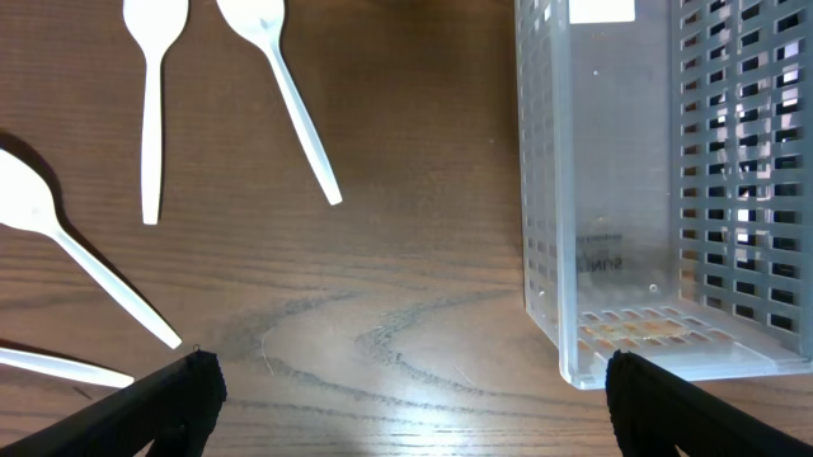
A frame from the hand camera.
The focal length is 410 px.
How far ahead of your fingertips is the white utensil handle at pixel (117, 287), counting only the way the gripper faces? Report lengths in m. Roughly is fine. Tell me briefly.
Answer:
Approximately 0.15 metres.
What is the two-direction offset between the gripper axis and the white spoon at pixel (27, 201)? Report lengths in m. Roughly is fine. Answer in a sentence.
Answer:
To center the white spoon at pixel (27, 201) on the tool axis, the gripper moves 0.23 metres left and 0.02 metres down.
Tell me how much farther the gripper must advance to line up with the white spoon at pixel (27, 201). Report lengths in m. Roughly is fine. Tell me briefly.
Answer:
0.16 metres forward.
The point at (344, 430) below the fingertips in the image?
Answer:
Yes.
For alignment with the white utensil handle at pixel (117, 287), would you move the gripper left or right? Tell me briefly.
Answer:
Left, that's it.
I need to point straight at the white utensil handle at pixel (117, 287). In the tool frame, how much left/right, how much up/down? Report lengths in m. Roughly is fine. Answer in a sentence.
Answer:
Move the gripper 0.19 metres left and 0.08 metres down.
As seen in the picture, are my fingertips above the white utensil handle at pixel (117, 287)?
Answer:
No.
